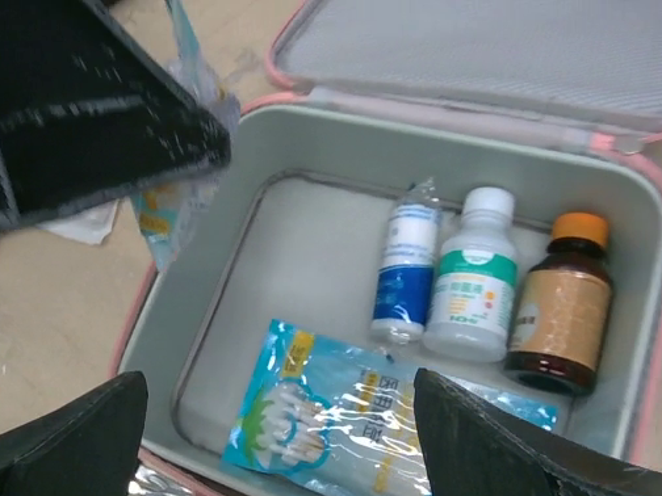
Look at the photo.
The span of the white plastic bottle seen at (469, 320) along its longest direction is 10.3 cm.
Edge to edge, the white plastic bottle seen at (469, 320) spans 4.2 cm.
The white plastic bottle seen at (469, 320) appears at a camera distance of 27.7 cm.
